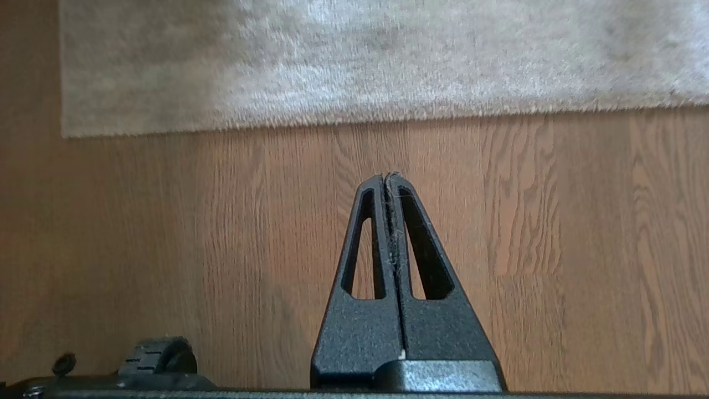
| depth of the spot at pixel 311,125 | 0.618 meters. |
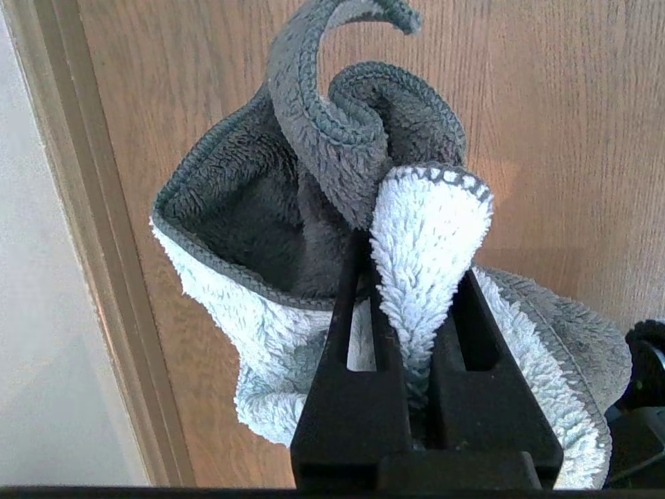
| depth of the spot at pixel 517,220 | 0.482 meters. |
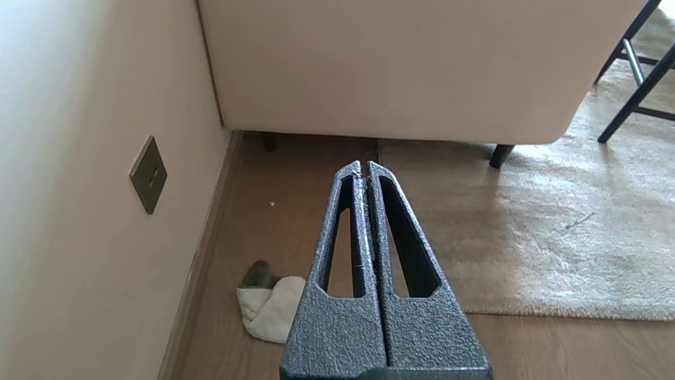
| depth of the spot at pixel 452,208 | 1.039 meters. |
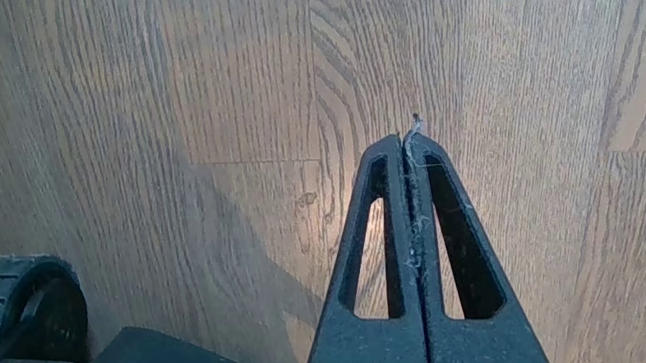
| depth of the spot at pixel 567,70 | 0.428 meters. |
